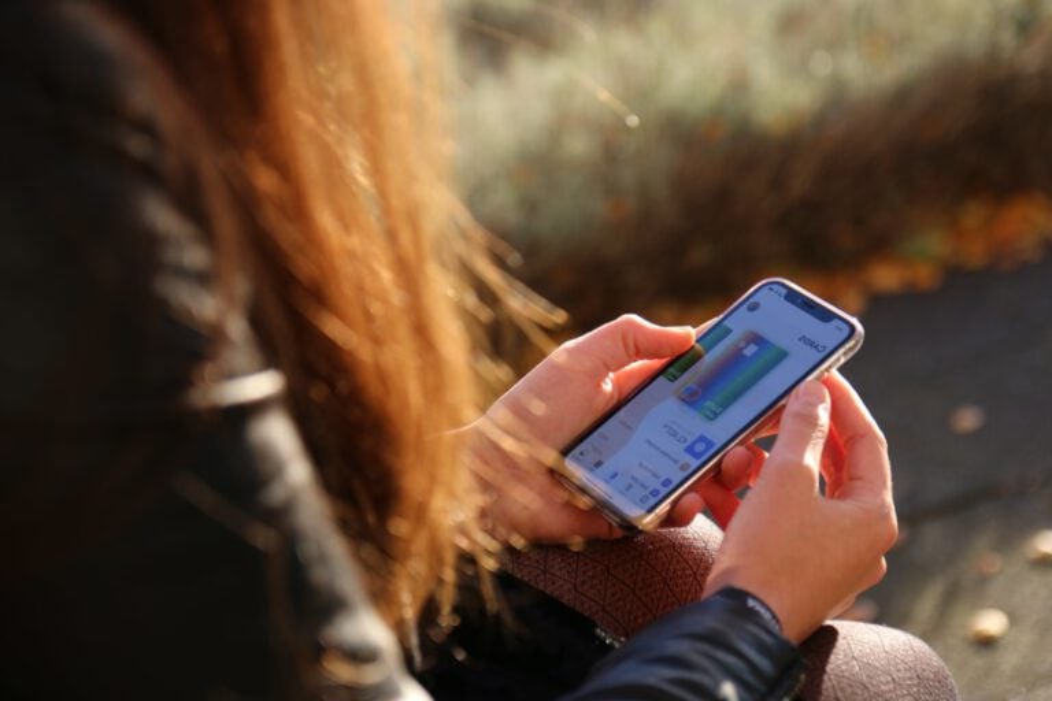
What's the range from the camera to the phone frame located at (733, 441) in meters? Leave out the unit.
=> 0.979
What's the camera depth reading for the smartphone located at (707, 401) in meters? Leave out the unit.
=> 1.001
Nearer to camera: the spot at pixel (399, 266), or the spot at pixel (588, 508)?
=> spot at pixel (399, 266)
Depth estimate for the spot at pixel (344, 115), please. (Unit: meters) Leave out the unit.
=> 0.748
